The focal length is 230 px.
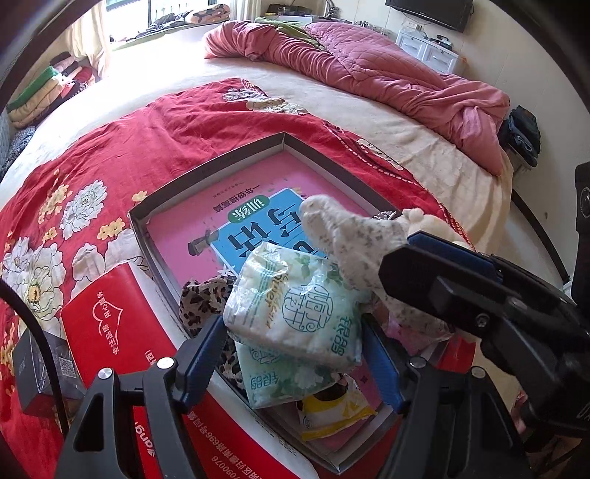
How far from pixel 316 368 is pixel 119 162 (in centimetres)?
41.2

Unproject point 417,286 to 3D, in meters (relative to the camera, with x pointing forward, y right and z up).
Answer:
(0.068, 0.042, -0.010)

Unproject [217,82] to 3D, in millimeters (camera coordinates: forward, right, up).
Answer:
(420, -189, 443)

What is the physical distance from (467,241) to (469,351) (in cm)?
14.6

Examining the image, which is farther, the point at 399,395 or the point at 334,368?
the point at 334,368

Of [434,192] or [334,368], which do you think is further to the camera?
[434,192]

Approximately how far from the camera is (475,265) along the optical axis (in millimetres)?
86

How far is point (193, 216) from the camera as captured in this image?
0.731 feet

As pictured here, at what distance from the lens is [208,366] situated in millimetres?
85

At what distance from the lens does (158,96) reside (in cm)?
41.3

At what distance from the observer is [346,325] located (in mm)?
100

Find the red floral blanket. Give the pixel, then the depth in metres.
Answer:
(207, 118), 0.309 metres

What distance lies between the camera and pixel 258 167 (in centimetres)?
26.9

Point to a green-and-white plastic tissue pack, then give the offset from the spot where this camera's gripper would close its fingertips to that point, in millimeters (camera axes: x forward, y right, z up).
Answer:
[298,306], offset (-30, 3, 13)

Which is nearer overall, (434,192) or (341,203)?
(341,203)

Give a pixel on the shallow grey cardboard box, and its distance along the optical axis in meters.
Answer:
(221, 162), 0.241 meters

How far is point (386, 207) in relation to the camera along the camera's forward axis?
23.1 centimetres

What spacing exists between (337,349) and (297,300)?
2.9 centimetres

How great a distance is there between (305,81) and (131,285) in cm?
66.8

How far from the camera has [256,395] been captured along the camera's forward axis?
106 mm
